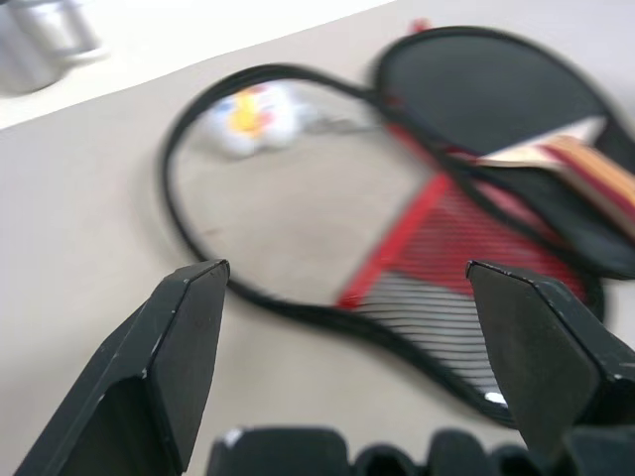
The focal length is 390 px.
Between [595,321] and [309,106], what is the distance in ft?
0.83

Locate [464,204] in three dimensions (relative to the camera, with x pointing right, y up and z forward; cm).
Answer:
(9.4, 2.2, 25.0)

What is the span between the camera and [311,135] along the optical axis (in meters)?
0.28

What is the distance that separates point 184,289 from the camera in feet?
0.25

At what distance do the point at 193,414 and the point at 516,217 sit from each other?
22.4 centimetres

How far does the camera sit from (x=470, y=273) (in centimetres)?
10.7

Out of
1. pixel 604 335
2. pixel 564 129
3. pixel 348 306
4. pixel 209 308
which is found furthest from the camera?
pixel 564 129

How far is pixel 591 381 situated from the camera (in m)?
0.06

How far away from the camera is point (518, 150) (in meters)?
0.27

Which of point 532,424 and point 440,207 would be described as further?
point 440,207

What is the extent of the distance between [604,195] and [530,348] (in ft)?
0.72

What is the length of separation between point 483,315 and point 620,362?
38mm

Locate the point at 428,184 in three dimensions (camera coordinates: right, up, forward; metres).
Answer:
(0.074, 0.036, 0.261)

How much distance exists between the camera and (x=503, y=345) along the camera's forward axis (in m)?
0.09

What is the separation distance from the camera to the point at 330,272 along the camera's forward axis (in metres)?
0.22

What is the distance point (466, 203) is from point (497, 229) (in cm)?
2.5

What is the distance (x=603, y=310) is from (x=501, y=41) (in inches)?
10.46

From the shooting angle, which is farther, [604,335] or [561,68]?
[561,68]

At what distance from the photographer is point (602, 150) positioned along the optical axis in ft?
0.90

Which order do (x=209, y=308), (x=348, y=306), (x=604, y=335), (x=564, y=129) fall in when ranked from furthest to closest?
(x=564, y=129) > (x=348, y=306) > (x=209, y=308) > (x=604, y=335)

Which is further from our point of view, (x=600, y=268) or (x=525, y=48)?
(x=525, y=48)

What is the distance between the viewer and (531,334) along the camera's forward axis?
0.249 feet

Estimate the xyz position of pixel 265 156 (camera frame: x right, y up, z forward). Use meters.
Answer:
(-0.036, 0.057, 0.270)
